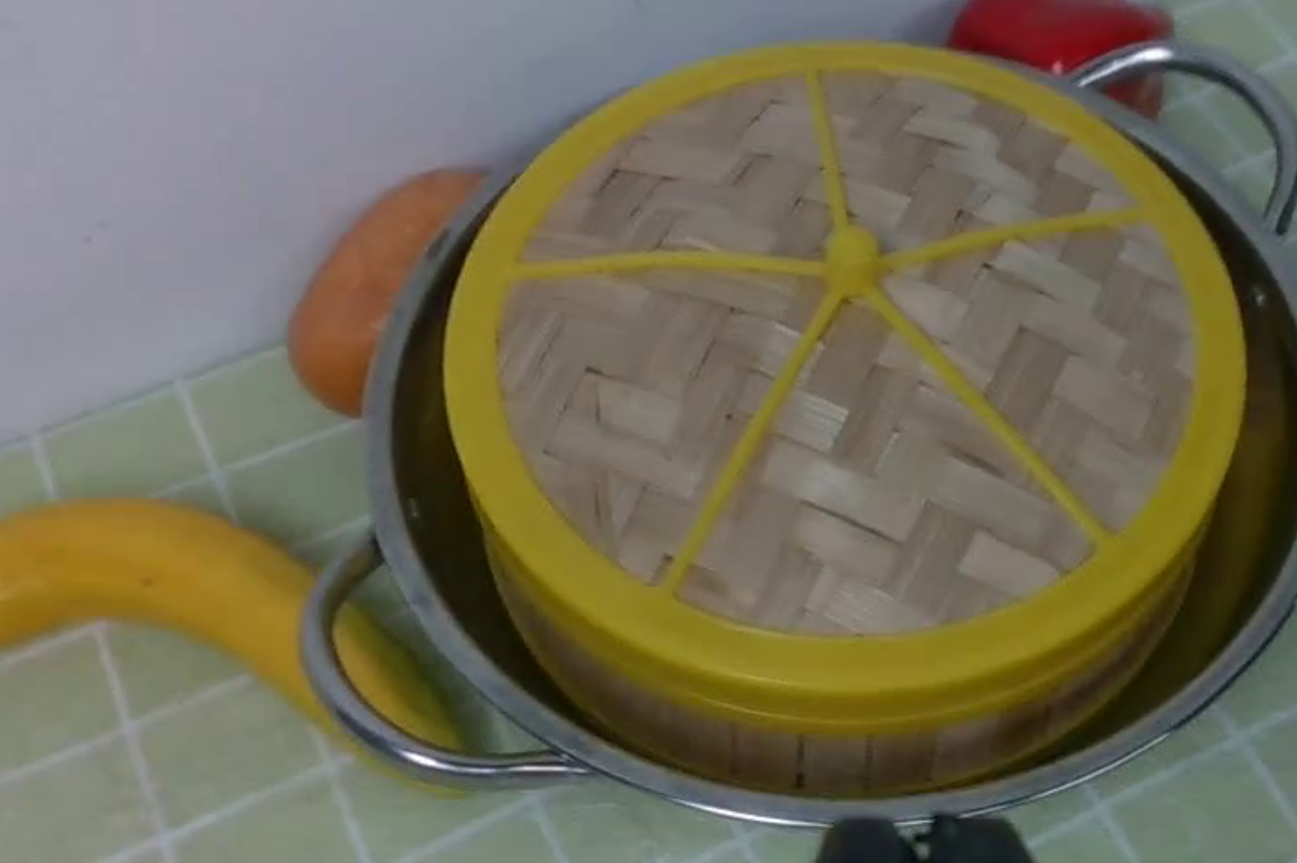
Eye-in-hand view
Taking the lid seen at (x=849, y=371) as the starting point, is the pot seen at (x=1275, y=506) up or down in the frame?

down

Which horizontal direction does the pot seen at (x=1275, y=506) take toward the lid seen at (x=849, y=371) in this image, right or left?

left

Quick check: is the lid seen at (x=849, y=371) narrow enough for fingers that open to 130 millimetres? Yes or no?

No.

